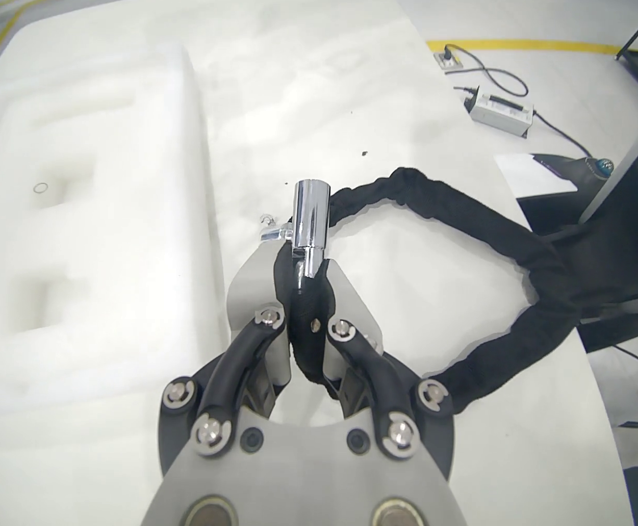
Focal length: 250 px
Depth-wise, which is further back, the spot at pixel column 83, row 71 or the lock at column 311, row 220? The spot at pixel column 83, row 71.
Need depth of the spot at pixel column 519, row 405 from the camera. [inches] 6.6 in.
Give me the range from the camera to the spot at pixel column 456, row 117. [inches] 10.4 in.
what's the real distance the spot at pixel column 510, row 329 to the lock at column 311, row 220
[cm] 17.3 cm.
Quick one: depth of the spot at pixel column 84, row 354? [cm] 12.7 cm.
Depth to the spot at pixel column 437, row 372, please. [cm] 17.2 cm.
